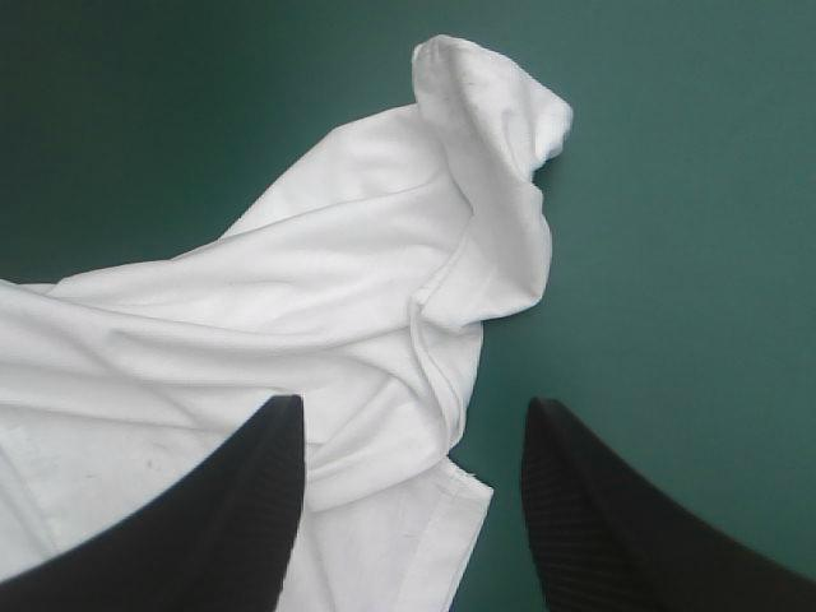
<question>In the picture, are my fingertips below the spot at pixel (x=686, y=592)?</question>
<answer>no</answer>
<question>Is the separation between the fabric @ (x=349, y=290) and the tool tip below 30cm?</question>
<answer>yes</answer>
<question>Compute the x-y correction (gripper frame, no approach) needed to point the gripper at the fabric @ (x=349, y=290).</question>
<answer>left 3.3cm, down 5.6cm</answer>
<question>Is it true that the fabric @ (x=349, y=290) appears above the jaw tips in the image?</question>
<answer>yes</answer>
